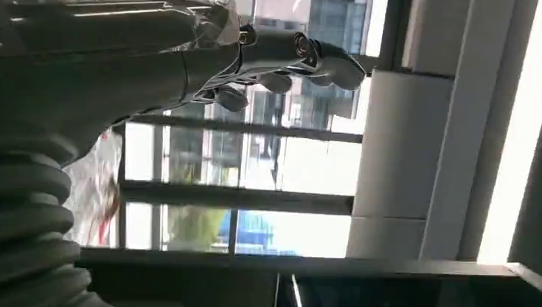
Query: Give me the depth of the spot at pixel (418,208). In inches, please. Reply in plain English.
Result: The spot at pixel (418,208) lies at roughly 52.4 in from the camera.
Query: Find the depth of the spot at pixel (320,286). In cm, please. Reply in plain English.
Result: The spot at pixel (320,286) sits 35.3 cm from the camera.
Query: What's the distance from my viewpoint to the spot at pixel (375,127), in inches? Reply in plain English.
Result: The z-distance from the camera to the spot at pixel (375,127) is 50.1 in.
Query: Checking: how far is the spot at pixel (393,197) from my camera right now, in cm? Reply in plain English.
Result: Along the camera's viewing axis, the spot at pixel (393,197) is 132.1 cm out.
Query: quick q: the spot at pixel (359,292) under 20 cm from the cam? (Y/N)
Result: N
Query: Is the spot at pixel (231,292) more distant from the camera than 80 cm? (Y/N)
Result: N
